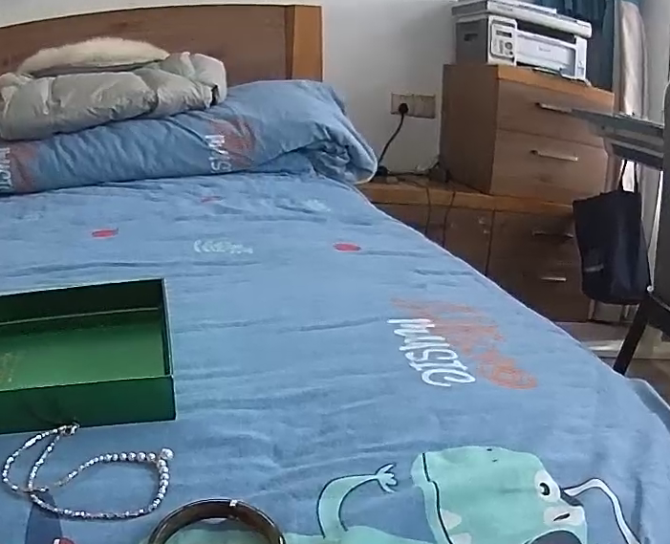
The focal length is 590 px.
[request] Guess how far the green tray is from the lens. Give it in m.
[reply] 0.35 metres
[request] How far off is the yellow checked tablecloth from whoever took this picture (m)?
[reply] I can't tell, because I don't see any yellow checked tablecloth.
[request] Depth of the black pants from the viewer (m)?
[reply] I don't see any black pants in this image.
